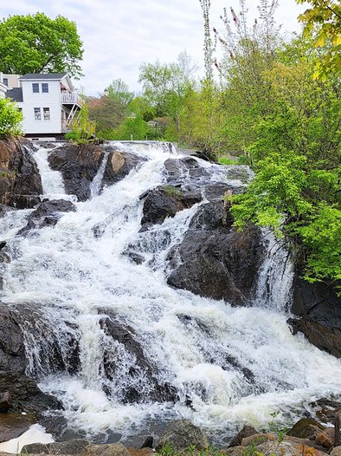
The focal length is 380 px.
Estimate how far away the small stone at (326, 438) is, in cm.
498.4
